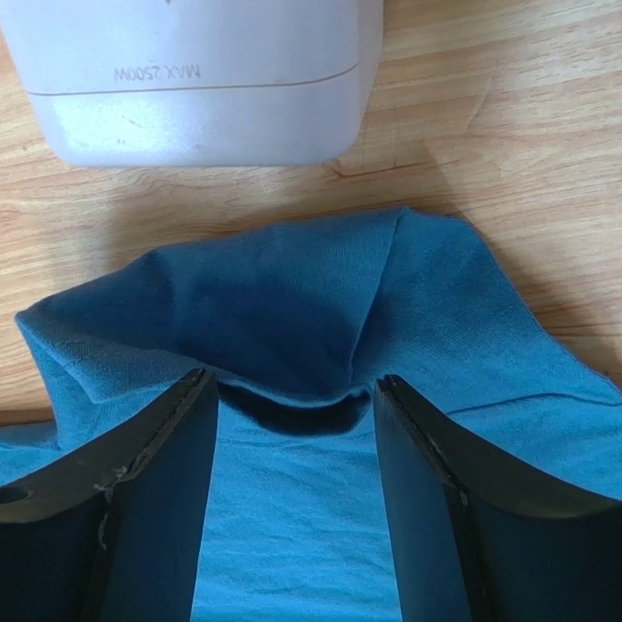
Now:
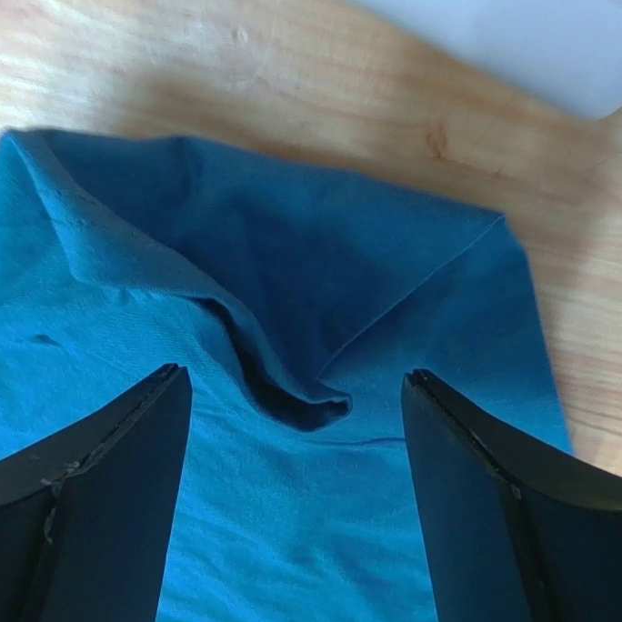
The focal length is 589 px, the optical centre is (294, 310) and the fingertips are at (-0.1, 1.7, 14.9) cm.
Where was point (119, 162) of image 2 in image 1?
[104, 297]
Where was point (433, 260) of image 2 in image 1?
[371, 268]
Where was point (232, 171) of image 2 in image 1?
[189, 264]
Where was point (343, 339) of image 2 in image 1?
[346, 353]
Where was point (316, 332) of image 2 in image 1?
[324, 357]
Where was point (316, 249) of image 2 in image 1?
[275, 298]
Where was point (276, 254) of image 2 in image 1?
[253, 312]
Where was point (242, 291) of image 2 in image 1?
[239, 353]
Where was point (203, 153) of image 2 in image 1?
[168, 258]
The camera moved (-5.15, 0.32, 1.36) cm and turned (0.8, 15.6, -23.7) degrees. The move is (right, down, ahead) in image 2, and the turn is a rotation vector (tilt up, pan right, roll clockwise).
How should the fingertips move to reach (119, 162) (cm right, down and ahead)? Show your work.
Match in image 1: (104, 297)
Lens distortion: small
Without the rotation = (104, 297) rotated by (-0.8, -15.6, 23.7) degrees = (-66, 183)
Parallax in x = -66 − 119 = -185 px
Pixels from centre = -66 − 294 = -360 px
Depth = (focal length × move right − pixels from centre × move ahead) / parallax = (589 × (-5.15) − (-360) × 1.36) / (-185) = (-3033.35 − (-489.6)) / (-185) = -2543.75 / (-185) = 13.8 cm
Right of the camera = (x − centre x) × depth / focal length = (119 − 294) × 13.8 / 589 = -4.1 cm
Down from the camera = (y − centre y) × depth / focal length = (162 − 310) × 13.8 / 589 = -3.5 cm
Offset = (right, down, depth) − fingertips = (-4.1, -3.5, 13.8) − (-0.1, 1.7, 14.9) = (-4.0, -5.2, -1.1) cm
Between the fingers? no
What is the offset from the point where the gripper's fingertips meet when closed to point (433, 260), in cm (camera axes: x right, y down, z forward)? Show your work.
Match in image 1: (371, 268)
Lens distortion: small
Without the rotation = (371, 268) rotated by (-0.8, -15.6, 23.7) degrees = (223, 278)
Parallax in x = 223 − 433 = -210 px
Pixels from centre = 223 − 294 = -71 px
Depth = (focal length × move right − pixels from centre × move ahead) / parallax = (589 × (-5.15) − (-71) × 1.36) / (-210) = (-3033.35 − (-96.56)) / (-210) = -2936.79 / (-210) = 14.0 cm
Right of the camera = (x − centre x) × depth / focal length = (433 − 294) × 14.0 / 589 = 3.3 cm
Down from the camera = (y − centre y) × depth / focal length = (260 − 310) × 14.0 / 589 = -1.2 cm
Offset = (right, down, depth) − fingertips = (3.3, -1.2, 14.0) − (-0.1, 1.7, 14.9) = (3.4, -2.9, -0.9) cm
Between the fingers? no
